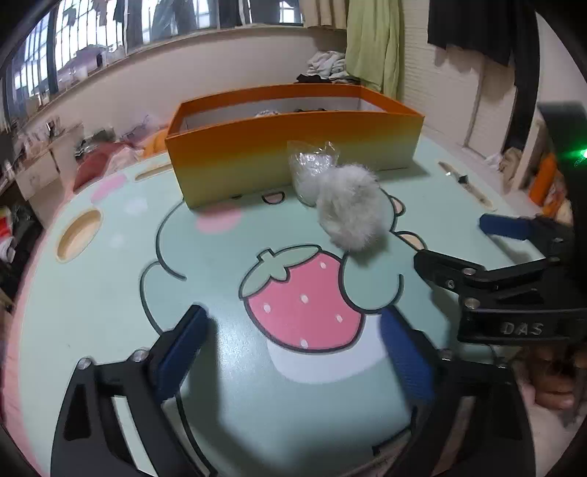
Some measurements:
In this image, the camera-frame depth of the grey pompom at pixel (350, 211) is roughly 5.0 inches.
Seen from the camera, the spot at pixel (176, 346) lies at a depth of 3.0 inches.
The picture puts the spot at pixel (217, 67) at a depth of 38.6 inches.
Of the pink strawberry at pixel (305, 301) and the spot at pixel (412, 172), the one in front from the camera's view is the pink strawberry at pixel (305, 301).
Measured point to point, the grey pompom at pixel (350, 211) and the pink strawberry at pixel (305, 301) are 2.3 inches apart.
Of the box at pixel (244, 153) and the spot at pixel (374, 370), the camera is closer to the spot at pixel (374, 370).
